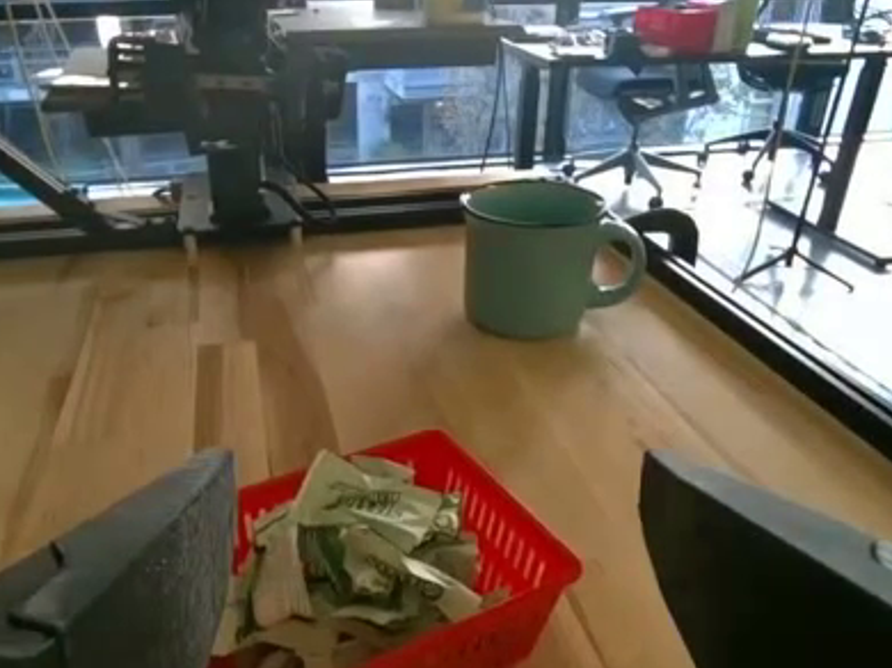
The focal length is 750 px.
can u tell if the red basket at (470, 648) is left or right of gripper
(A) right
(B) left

(A)

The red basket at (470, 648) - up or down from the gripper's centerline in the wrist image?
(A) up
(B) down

(B)

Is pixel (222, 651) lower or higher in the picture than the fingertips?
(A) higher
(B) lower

(B)

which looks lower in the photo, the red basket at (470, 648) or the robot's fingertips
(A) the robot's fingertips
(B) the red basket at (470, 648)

(B)

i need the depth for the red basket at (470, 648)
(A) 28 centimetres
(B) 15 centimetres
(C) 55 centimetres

(A)

